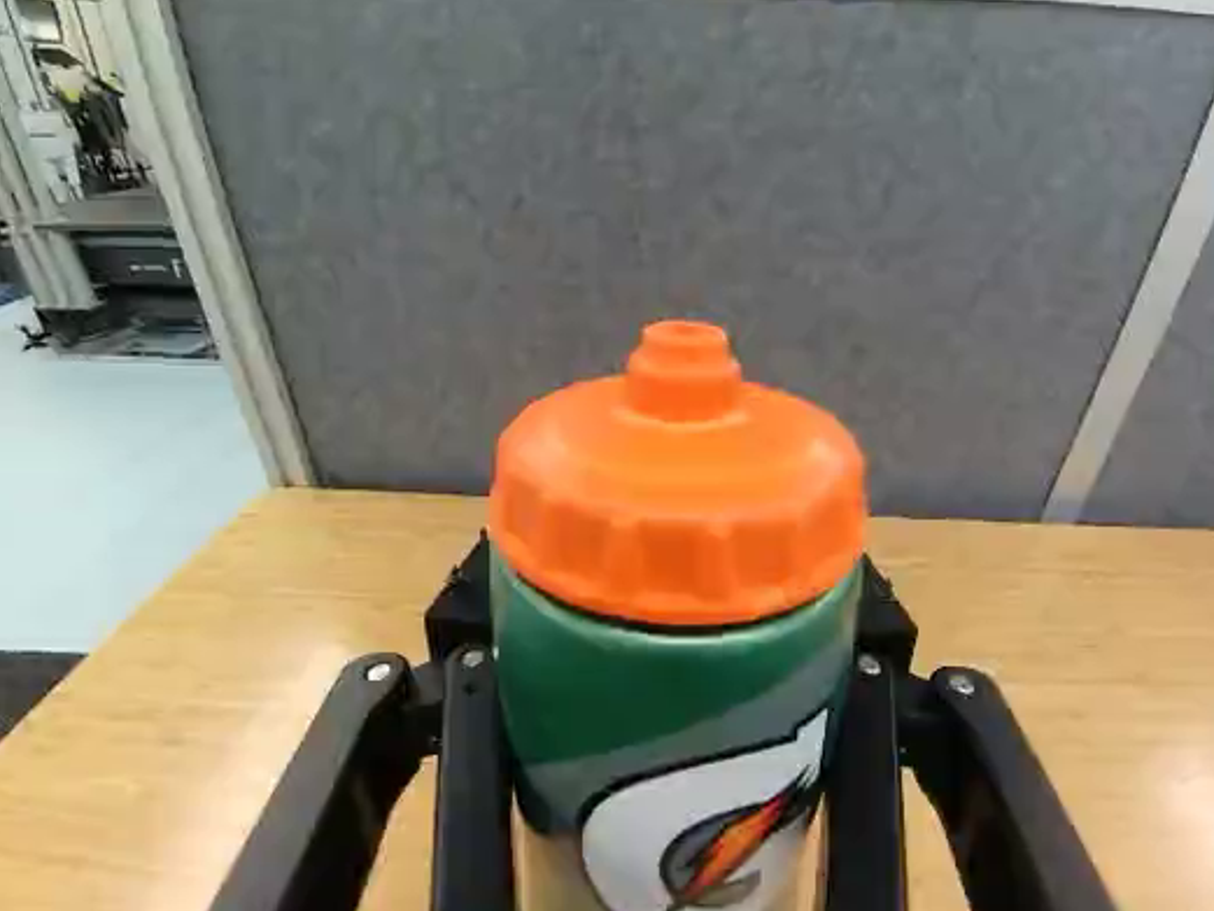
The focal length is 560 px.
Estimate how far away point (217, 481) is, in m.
1.79
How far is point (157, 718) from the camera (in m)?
0.37
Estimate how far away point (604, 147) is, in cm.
45.7
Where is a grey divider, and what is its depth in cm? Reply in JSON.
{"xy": [485, 178], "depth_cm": 47.1}
